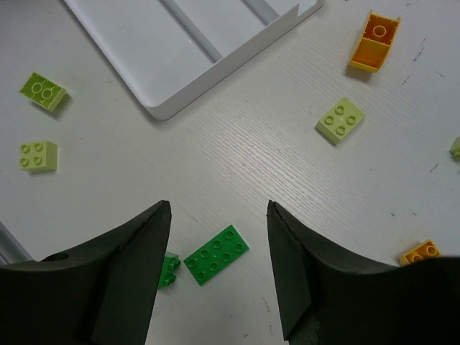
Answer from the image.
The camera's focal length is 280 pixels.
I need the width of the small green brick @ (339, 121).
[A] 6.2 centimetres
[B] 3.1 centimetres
B
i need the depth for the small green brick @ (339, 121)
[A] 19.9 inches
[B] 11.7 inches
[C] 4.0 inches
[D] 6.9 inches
B
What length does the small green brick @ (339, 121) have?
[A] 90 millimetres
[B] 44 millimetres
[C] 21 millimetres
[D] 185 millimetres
B
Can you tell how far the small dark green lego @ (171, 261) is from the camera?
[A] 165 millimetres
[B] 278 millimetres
B
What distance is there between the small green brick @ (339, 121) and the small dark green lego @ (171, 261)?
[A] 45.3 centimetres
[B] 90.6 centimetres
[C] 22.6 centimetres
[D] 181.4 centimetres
C
